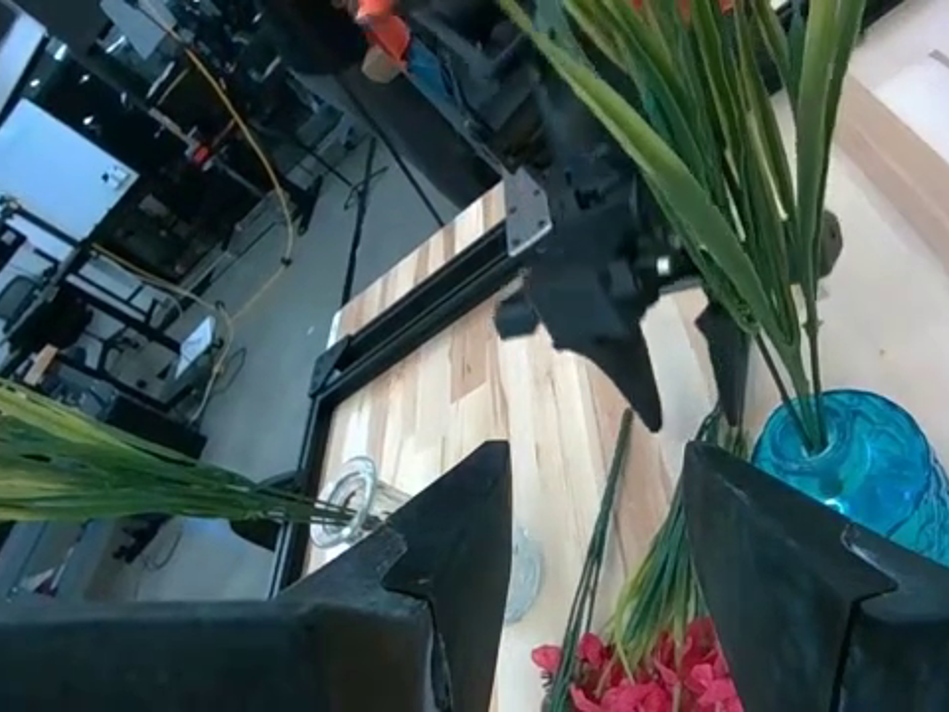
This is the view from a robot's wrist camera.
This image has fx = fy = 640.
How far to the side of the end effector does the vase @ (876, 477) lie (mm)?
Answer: right 98
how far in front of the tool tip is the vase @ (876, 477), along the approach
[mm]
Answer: 82
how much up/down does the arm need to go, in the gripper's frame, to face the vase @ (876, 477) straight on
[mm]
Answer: down 49
